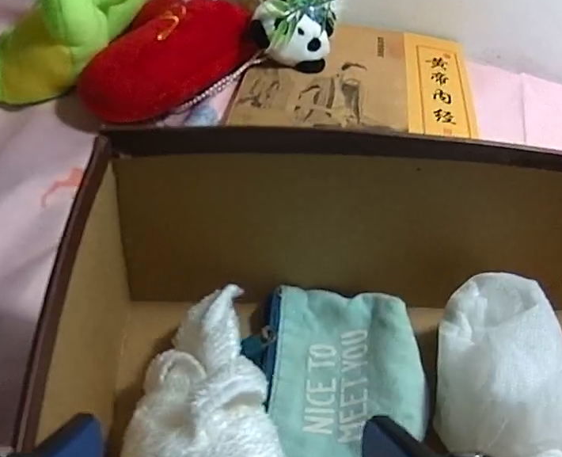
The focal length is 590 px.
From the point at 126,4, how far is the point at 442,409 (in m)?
0.39

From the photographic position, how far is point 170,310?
29.6 centimetres

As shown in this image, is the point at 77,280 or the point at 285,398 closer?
the point at 77,280

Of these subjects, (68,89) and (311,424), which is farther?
(68,89)

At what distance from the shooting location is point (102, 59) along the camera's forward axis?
40.2 centimetres

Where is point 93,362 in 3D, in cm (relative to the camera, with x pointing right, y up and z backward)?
(-7.1, -5.0, -21.3)

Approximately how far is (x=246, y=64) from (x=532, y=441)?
340 millimetres

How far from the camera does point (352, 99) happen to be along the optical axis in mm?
433

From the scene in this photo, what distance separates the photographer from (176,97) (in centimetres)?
40.8

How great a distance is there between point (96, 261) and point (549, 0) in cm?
46.2

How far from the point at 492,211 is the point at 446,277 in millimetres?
47

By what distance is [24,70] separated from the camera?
405 millimetres

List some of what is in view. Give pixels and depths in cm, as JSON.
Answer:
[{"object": "cardboard box", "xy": [420, 168], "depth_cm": 24.8}]

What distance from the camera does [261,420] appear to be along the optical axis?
20.7 centimetres

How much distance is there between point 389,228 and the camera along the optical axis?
269 mm

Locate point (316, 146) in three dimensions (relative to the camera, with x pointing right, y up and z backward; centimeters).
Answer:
(1.4, 3.3, -23.7)

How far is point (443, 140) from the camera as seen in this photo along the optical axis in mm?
237

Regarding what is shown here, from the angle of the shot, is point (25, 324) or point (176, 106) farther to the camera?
point (176, 106)
